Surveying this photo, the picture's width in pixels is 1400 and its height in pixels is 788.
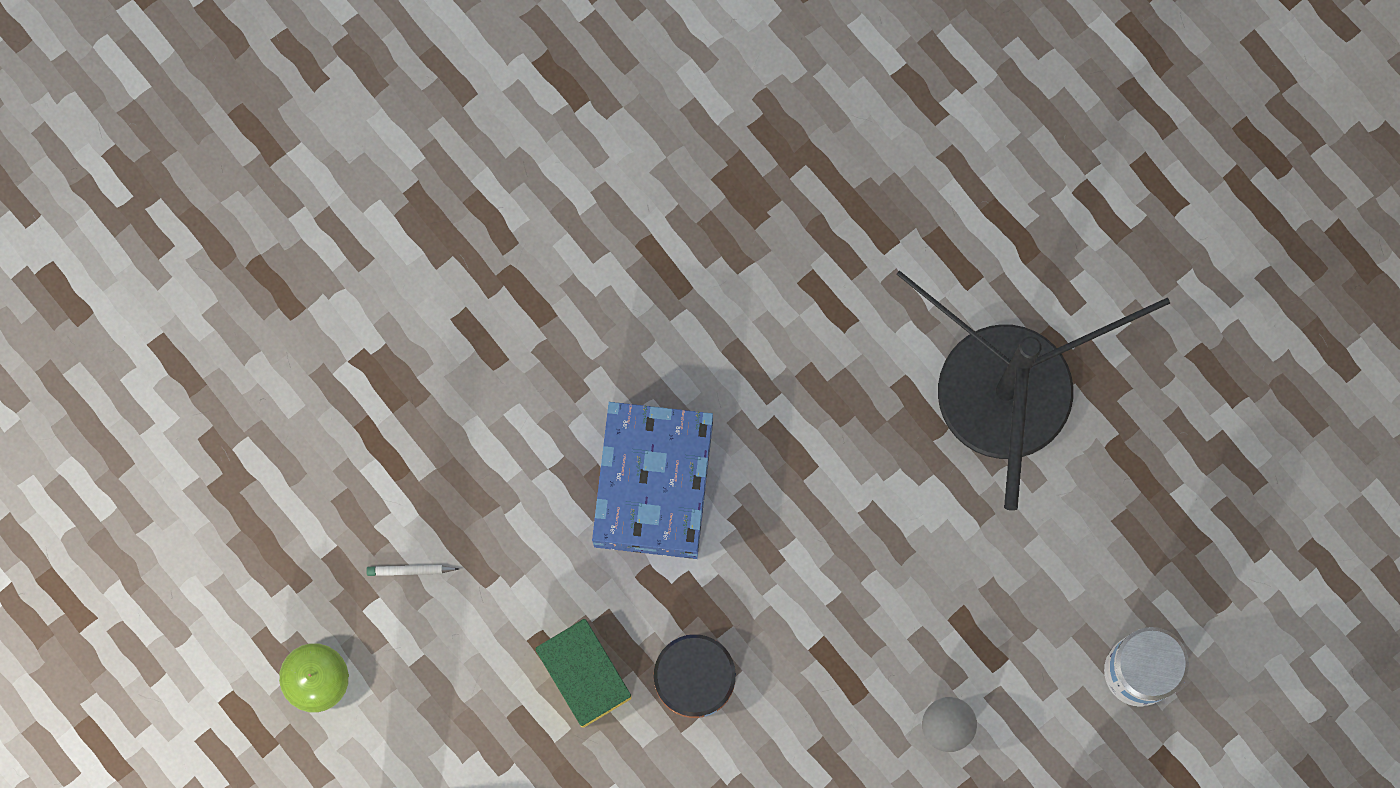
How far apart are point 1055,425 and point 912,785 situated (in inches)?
15.97

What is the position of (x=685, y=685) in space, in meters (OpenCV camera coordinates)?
(-0.015, 0.301, 3.496)

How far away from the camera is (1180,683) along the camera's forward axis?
3.422 m

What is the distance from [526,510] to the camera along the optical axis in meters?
3.560

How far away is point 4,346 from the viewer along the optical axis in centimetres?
358.8

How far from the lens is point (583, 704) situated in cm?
349.1

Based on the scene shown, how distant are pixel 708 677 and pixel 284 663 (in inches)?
17.21

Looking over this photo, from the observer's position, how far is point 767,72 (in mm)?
3632

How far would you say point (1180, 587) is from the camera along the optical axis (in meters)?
3.546

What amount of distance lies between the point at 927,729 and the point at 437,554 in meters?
0.544

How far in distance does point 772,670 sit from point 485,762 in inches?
12.34

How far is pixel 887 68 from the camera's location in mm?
3632

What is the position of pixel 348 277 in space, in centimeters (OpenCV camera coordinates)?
(-37.3, -12.4, 359.9)

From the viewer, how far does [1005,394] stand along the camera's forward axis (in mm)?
3526
